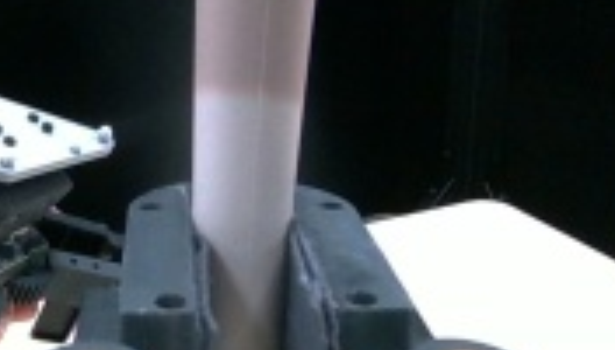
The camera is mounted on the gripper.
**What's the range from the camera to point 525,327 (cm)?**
Roughly 51.6 centimetres

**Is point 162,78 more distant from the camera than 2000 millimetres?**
No

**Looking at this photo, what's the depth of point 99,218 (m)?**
Roughly 1.359 metres

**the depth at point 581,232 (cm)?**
Roughly 144.7 centimetres

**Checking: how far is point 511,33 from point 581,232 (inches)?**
Roughly 15.0 inches

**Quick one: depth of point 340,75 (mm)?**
Roughly 1523 millimetres

